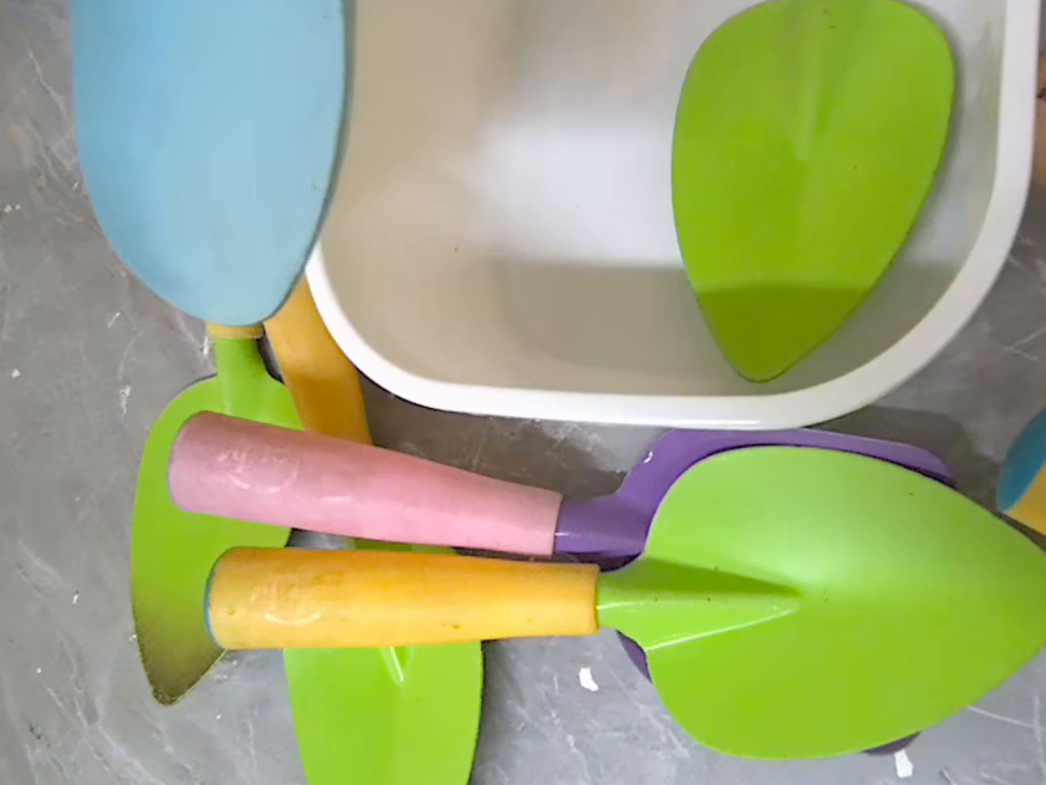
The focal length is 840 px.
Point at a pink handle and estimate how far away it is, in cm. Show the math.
Location: (249, 473)
Opposite edges: (169, 457), (556, 521)
Apparent size = √((556 - 169)² + (521 - 457)²) = 392 px
Physical size ≈ 10.1 cm
Distance from the camera = focal length · physical size / apparent size = 840 · 10.1 / 392 = 21.6 cm
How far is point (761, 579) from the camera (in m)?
0.22
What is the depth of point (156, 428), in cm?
29.8
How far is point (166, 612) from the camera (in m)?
0.28
